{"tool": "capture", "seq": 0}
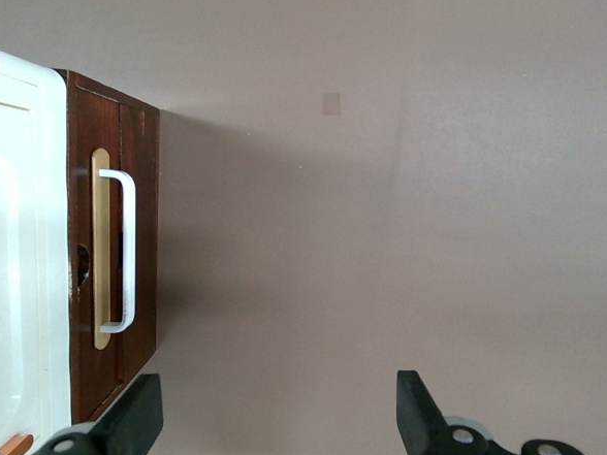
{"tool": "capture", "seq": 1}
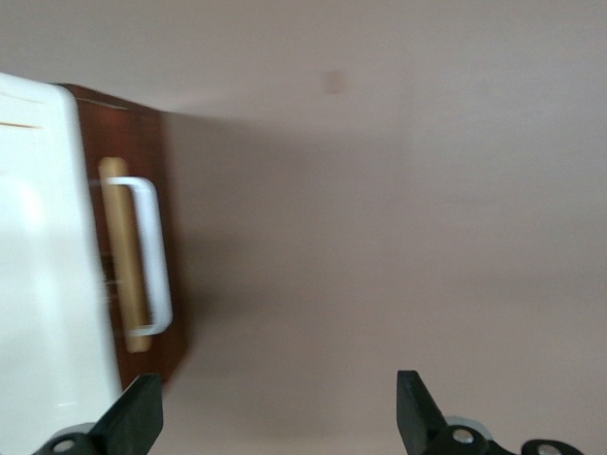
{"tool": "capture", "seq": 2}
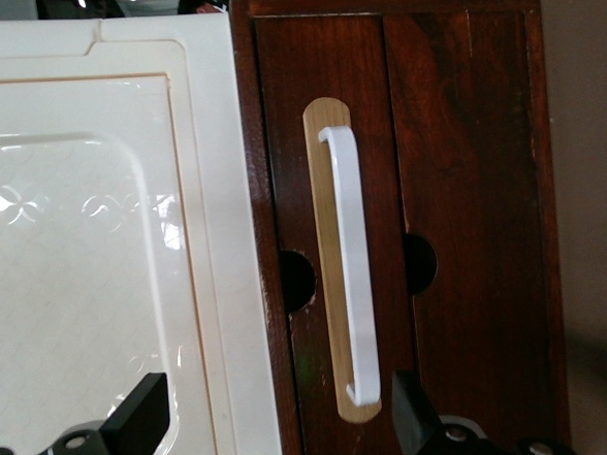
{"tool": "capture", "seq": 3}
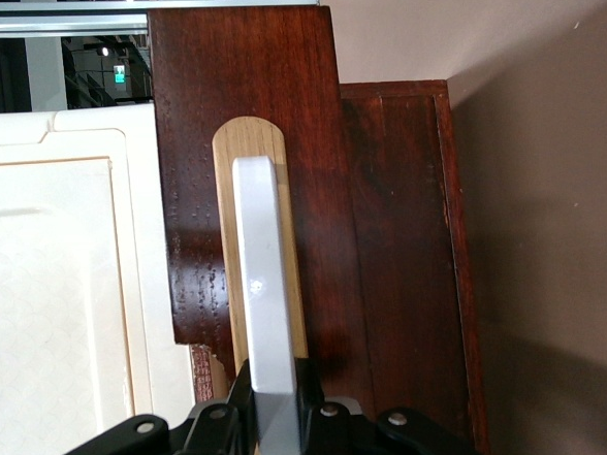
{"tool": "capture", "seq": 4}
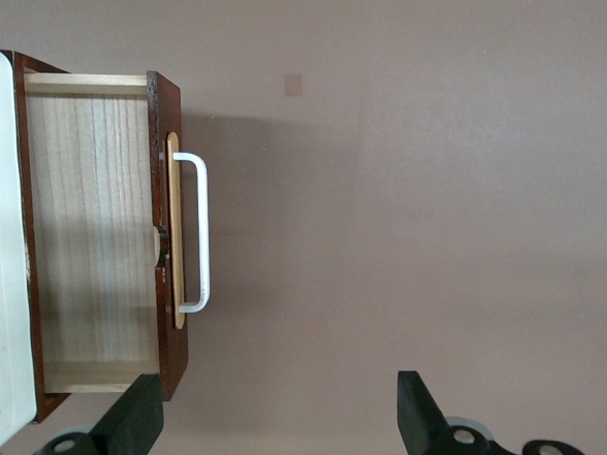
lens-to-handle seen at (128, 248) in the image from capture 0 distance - 45.4 centimeters
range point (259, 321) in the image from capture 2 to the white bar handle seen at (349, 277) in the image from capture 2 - 6.7 centimeters
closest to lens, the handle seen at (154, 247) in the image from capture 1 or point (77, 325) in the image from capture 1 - Point (77, 325) in the image from capture 1
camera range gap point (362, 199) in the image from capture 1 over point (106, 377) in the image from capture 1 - 17.9 centimeters
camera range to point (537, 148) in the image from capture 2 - 25.9 centimeters
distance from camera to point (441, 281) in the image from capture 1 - 56.0 centimeters
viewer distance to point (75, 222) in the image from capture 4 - 43.8 centimeters
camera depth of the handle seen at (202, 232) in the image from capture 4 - 42.3 centimeters
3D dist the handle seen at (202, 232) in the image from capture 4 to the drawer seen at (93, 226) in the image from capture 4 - 12.5 centimeters
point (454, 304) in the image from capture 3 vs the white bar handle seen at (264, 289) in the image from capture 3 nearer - The white bar handle seen at (264, 289) in the image from capture 3
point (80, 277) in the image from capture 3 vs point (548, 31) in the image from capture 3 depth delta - 7.6 centimeters
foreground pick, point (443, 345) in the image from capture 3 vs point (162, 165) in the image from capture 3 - Point (162, 165) in the image from capture 3
